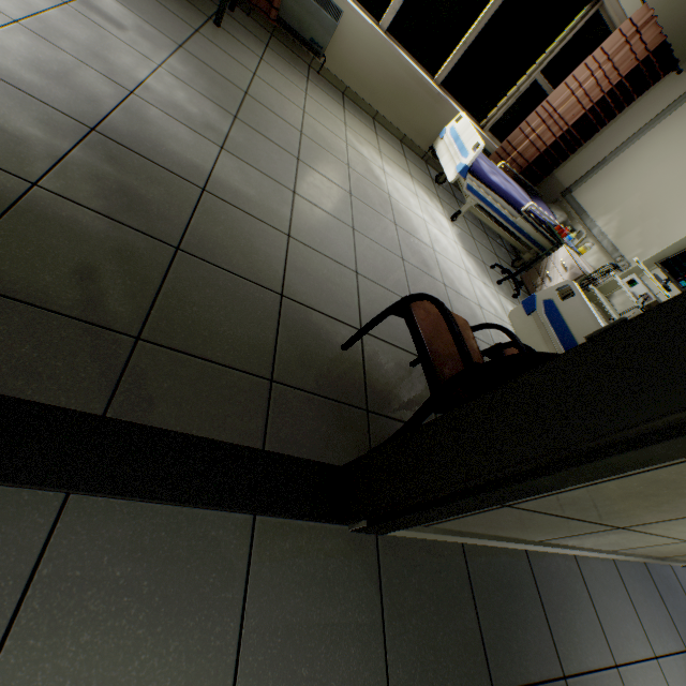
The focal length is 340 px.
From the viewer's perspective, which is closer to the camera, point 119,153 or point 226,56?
point 119,153

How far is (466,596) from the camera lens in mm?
1410

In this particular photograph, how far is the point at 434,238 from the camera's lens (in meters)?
3.54

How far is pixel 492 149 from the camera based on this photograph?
5.01m

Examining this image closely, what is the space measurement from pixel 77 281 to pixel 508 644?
7.06 feet

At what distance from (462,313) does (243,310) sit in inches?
80.0

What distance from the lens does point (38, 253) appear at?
1.13 meters

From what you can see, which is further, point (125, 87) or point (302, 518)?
point (125, 87)

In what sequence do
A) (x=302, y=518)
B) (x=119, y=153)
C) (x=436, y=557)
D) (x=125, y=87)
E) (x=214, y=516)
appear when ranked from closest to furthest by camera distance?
(x=214, y=516) → (x=302, y=518) → (x=436, y=557) → (x=119, y=153) → (x=125, y=87)

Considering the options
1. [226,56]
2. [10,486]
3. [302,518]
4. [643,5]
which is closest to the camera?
[10,486]

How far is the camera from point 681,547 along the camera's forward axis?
2047mm

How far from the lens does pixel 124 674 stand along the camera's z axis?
76cm

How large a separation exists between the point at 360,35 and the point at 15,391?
16.2 feet

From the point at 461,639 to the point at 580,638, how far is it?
0.87 metres

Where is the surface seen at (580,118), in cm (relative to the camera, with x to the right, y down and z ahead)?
(319, -301, 460)

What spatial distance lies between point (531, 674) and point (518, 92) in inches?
230

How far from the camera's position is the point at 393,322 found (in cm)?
221

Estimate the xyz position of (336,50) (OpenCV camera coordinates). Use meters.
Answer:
(-0.08, -3.48, 4.09)

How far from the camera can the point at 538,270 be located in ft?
14.0

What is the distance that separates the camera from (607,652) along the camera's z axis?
5.69 feet

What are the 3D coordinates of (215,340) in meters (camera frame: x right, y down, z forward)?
(-0.50, -0.01, 1.35)

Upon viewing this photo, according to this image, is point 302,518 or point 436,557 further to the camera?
point 436,557

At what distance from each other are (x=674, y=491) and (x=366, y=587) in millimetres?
1005
